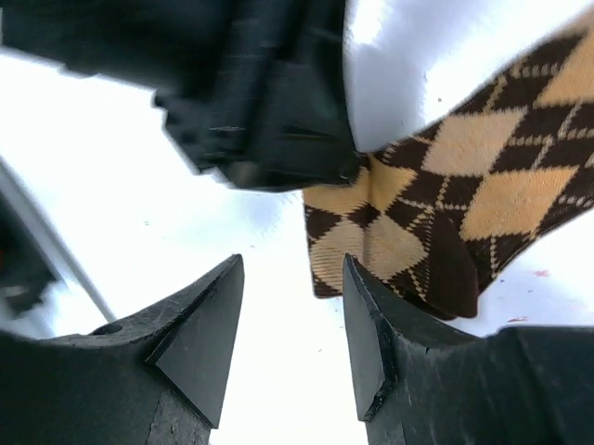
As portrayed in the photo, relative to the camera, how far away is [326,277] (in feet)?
0.675

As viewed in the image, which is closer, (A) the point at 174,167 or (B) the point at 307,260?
(B) the point at 307,260

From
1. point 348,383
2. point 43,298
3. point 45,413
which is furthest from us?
point 43,298

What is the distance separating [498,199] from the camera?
7.06 inches

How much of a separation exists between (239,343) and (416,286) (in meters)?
0.129

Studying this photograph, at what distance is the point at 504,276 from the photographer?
0.187 meters

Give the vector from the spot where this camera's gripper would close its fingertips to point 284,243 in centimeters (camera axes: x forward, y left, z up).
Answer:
(8.4, 0.8, 0.4)

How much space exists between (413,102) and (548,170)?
74 mm

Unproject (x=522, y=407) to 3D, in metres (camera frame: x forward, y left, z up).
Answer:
(0.034, -0.021, -0.018)

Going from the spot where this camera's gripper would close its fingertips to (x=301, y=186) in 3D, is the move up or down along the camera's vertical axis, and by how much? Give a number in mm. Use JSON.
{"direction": "up", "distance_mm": 33}

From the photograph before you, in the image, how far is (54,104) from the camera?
307mm

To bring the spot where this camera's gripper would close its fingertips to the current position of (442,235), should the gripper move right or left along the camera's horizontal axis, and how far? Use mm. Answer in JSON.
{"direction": "right", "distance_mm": 75}

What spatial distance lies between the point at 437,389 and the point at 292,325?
190 mm

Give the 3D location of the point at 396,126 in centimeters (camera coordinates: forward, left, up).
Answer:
(20.2, -5.1, 5.2)

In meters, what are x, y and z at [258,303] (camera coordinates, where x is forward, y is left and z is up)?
(0.243, 0.031, -0.055)

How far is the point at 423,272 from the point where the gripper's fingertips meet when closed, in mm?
79

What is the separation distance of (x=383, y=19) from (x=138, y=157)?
196 mm

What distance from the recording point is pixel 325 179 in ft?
0.560

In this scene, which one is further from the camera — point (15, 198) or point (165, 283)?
point (15, 198)

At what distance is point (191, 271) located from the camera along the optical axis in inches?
10.35

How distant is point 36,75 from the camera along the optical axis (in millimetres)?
313

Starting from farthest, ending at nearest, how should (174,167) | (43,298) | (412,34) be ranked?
(43,298) → (174,167) → (412,34)

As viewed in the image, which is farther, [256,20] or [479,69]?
[479,69]

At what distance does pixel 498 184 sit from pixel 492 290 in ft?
0.181

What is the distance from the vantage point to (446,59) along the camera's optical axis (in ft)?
0.624

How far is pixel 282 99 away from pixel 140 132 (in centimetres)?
19.5

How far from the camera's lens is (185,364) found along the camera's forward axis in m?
0.078
